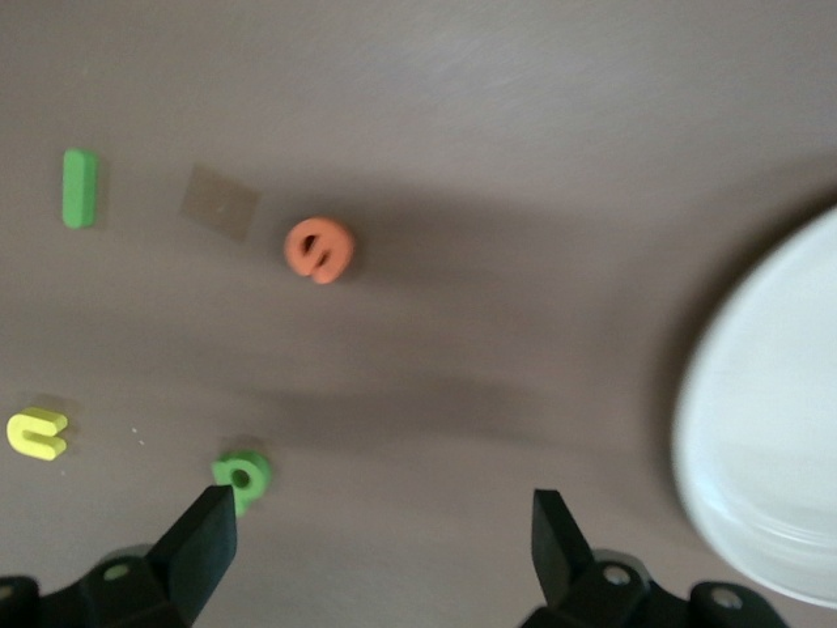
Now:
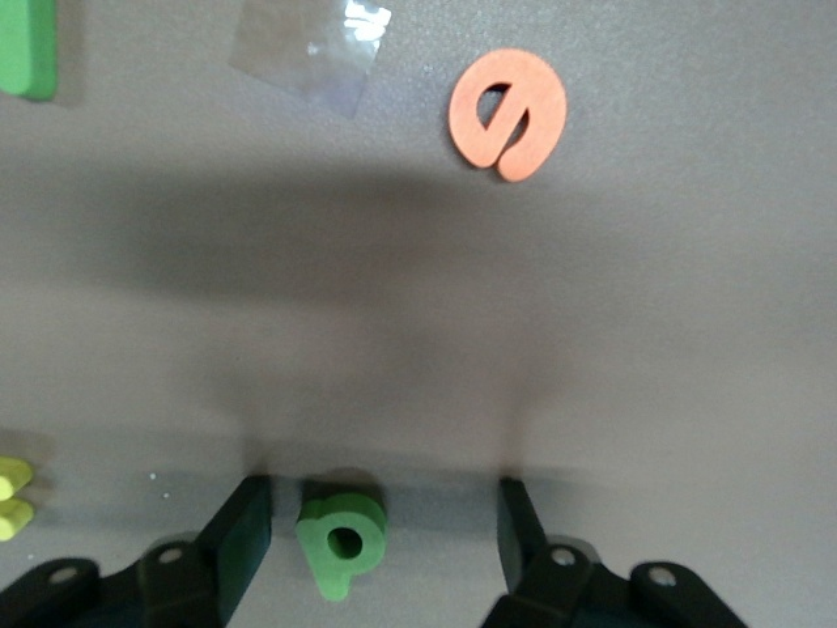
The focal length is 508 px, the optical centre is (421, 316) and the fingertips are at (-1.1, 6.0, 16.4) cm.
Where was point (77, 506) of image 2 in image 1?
[92, 444]
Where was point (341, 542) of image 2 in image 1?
[240, 478]
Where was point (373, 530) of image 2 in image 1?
[256, 472]
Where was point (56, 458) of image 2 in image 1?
[81, 415]
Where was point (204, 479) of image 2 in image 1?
[163, 434]
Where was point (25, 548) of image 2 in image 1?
[61, 467]
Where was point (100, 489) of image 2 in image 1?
[105, 435]
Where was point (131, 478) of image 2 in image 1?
[122, 430]
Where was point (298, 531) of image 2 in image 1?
[213, 468]
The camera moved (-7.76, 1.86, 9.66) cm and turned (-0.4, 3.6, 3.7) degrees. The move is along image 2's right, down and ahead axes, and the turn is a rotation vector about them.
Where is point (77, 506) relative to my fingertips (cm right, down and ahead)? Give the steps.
Same point in image 1: (92, 444)
Lens distortion: small
Without the rotation = (92, 444) rotated by (0.4, -3.6, -3.7) degrees = (55, 469)
Disparity in y = 469 − 506 = -37 px
Pixels from centre = 469 − 316 = 153 px
Depth = (focal length × move down − pixels from centre × move ahead) ÷ disparity = (508 × 1.86 − 153 × 9.66) ÷ (-37) = (944.88 − 1477.98) ÷ (-37) = -533.1 ÷ (-37) = 14.4 cm
Right of the camera ≈ -9.9 cm
Down from the camera ≈ 5.5 cm
From the fingertips = (right, down, depth) − fingertips = (-9.9, 5.5, 14.4) − (-1.1, 6.0, 16.4) = (-8.8, -0.5, -2.0) cm
Between the fingers? no
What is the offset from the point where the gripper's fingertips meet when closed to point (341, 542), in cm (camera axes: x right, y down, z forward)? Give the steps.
Same point in image 1: (240, 478)
Lens distortion: small
Without the rotation = (240, 478) rotated by (0.4, -3.6, -3.7) degrees = (215, 491)
Disparity in x = 215 − 341 = -126 px
Pixels from centre = 215 − 421 = -206 px
Depth = (focal length × move right − pixels from centre × move ahead) ÷ disparity = (508 × (-7.76) − (-206) × 9.66) ÷ (-126) = (-3942.08 − (-1989.96)) ÷ (-126) = -1952.12 ÷ (-126) = 15.5 cm
Right of the camera = (x − centre x) × depth ÷ focal length = (341 − 421) × 15.5 ÷ 508 = -2.4 cm
Down from the camera = (y − centre y) × depth ÷ focal length = (542 − 316) × 15.5 ÷ 508 = 6.9 cm
From the fingertips = (right, down, depth) − fingertips = (-2.4, 6.9, 15.5) − (-1.1, 6.0, 16.4) = (-1.3, 0.9, -0.9) cm
Between the fingers? yes
